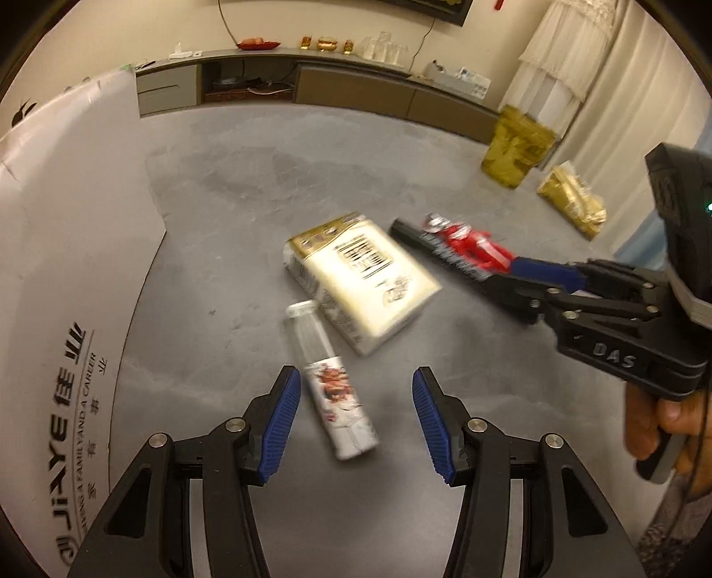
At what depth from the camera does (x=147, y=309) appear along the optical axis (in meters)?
0.127

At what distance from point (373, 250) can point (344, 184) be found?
0.109m

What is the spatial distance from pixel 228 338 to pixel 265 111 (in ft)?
1.111

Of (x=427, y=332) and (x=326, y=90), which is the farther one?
(x=326, y=90)

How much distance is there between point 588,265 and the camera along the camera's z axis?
0.141 m

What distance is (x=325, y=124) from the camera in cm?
30.2

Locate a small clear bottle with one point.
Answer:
(332, 383)

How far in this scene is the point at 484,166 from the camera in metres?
0.332

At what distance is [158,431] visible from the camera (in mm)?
96

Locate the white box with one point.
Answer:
(67,276)

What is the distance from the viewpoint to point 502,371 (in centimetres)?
15.7

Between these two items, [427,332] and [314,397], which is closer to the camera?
[314,397]

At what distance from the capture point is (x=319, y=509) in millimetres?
97

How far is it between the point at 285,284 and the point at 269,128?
23.7 centimetres

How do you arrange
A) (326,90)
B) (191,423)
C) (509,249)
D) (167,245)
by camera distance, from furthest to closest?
1. (326,90)
2. (509,249)
3. (167,245)
4. (191,423)

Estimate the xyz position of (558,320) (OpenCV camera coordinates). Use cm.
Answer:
(9.5, 0.9, 10.2)

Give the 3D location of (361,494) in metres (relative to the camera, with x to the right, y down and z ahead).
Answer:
(0.002, 0.090, 0.104)

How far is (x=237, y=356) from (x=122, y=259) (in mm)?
84

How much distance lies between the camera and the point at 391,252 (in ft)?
0.503
